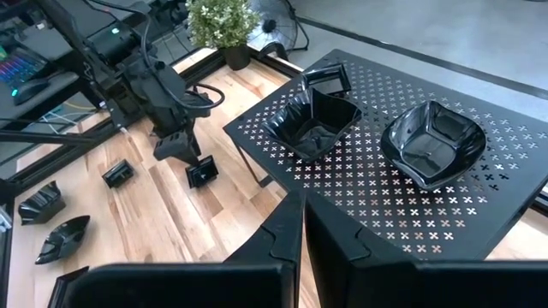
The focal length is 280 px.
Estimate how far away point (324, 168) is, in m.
0.308
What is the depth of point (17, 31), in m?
1.097
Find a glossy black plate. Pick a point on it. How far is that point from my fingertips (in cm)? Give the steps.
Where the fingertips would meet: at (306, 201), depth ~ 10.9 cm
Glossy black plate: at (432, 140), depth ~ 27.6 cm
Forward = object depth - fingertip depth = 27.6 - 10.9 = 16.7 cm
Right of the fingertips ~ 14.2 cm
Down from the fingertips ~ -3.2 cm
Total distance = sqrt(forward**2 + right**2 + down**2) = sqrt(16.7**2 + 14.2**2 + (-3.2)**2) = 22.2 cm
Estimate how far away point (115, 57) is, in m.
0.418
